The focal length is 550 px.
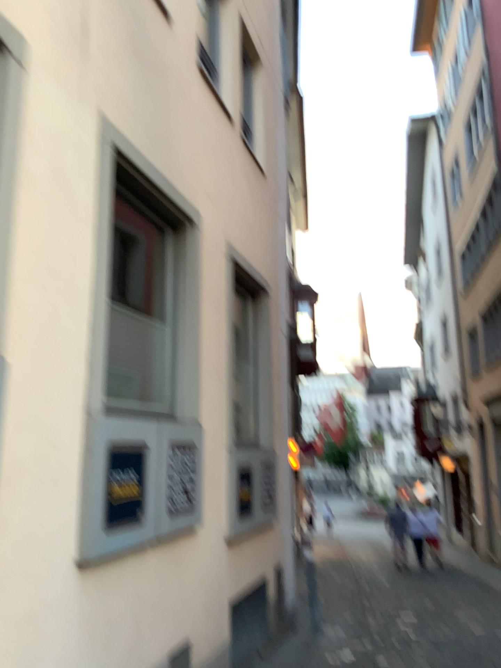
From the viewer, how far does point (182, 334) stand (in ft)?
13.6

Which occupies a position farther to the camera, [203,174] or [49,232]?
[203,174]

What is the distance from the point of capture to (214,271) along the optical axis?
4.69 metres

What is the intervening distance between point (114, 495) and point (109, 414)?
43 cm

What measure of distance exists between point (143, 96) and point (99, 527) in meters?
2.72

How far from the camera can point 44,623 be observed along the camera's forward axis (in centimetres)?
243

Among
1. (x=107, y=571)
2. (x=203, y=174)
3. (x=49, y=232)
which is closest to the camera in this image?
(x=49, y=232)

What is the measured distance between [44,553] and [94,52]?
2.66 m

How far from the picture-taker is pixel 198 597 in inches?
158

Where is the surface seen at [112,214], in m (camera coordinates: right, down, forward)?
(-0.93, -0.76, 3.73)

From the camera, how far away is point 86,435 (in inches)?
109

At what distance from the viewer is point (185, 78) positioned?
4496 mm

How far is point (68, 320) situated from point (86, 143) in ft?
3.28

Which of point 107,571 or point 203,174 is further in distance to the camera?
point 203,174

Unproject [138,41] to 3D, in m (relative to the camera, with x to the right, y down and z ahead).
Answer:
(-0.75, -1.92, 3.71)

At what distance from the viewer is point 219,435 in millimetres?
4574

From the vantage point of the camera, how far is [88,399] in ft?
9.22

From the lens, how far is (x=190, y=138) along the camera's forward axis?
4457mm

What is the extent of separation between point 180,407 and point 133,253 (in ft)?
3.80

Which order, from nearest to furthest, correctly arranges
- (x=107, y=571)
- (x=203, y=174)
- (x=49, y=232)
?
(x=49, y=232)
(x=107, y=571)
(x=203, y=174)

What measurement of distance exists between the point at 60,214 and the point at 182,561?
8.05ft

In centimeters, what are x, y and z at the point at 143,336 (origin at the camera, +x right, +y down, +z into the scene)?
(-75, 7, 393)
